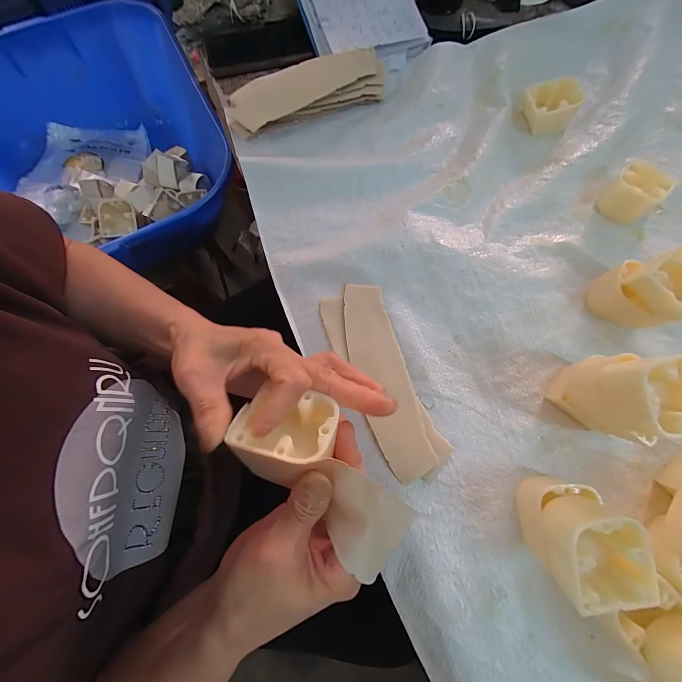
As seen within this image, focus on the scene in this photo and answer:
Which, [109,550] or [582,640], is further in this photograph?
[582,640]

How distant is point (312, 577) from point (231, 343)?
14.1 cm

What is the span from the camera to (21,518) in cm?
16.9

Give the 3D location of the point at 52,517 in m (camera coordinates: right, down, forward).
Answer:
(-0.161, 0.098, 0.178)

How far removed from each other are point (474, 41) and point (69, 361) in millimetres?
612

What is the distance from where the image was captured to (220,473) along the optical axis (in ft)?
1.051

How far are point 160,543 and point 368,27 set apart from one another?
2.051 feet

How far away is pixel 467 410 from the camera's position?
288 mm

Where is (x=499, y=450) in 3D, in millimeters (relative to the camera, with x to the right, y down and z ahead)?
(137, 95, 278)

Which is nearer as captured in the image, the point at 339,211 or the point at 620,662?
the point at 620,662

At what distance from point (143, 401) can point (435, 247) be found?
0.973 ft

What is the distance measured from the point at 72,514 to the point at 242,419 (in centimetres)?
11.1

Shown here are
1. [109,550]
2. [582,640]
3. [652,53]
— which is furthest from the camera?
[652,53]

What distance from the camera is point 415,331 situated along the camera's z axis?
1.023 ft

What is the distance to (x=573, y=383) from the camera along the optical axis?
0.254 metres

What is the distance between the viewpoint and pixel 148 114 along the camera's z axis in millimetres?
762

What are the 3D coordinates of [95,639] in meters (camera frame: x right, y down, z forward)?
(-0.152, 0.185, 0.199)

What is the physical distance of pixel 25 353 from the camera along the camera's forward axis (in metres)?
0.189

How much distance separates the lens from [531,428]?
0.929 ft

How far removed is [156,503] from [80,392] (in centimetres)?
10.8

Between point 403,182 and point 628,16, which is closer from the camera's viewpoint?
point 403,182

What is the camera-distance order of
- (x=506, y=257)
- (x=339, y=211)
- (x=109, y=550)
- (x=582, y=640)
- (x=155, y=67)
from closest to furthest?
(x=109, y=550) → (x=582, y=640) → (x=506, y=257) → (x=339, y=211) → (x=155, y=67)

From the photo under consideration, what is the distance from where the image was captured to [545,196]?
14.02 inches
